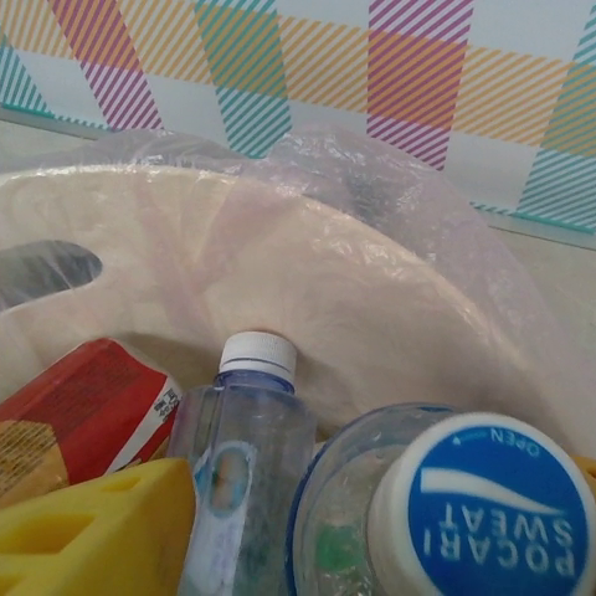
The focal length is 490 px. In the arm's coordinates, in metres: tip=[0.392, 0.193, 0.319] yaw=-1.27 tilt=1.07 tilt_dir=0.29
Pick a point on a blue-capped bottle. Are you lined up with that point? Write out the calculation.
Blue-capped bottle: at (467, 505)
Where the gripper would land if lowered vertically: (356, 594)
Gap right in the picture ≈ 0.013 m
Gap up in the picture ≈ -0.010 m (measured parallel to the ground, though from here the point appears above the landing spot)
Picture right, in the arm's axes = (cos(yaw), sin(yaw)) = (cos(-1.27), sin(-1.27)) = (0.296, -0.955)
Picture up, in the arm's axes = (-sin(yaw), cos(yaw)) = (0.955, 0.296)
Move = gap right × picture right + gap up × picture up = 0.013 × (0.296, -0.955) + (-0.010) × (0.955, 0.296) = (-0.006, -0.015) m
Target = tip + move = (0.392, 0.193) + (-0.006, -0.015) = (0.386, 0.178) m
Length of the move = √((-0.006)² + (-0.015)²) = 0.016 m
Lined up (within 0.02 m)? 0.016 < 0.02, so yes
